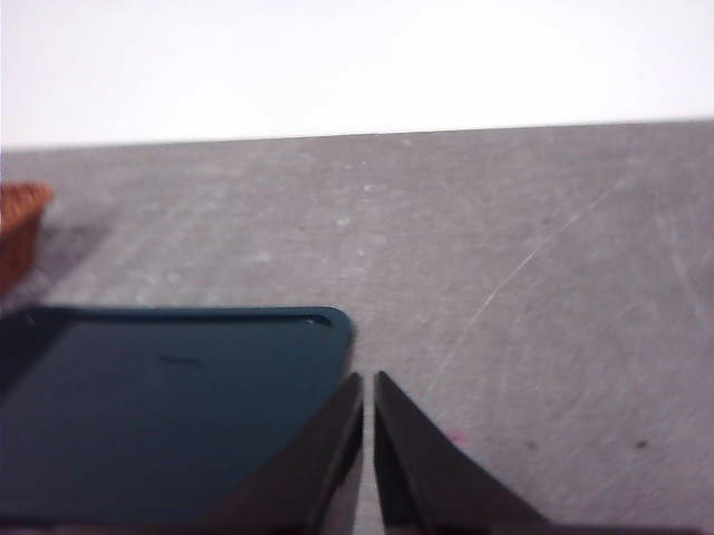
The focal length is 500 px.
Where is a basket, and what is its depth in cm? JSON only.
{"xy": [21, 227], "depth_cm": 40.7}
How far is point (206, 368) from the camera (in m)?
0.320
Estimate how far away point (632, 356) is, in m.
0.305
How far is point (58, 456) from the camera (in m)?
0.269
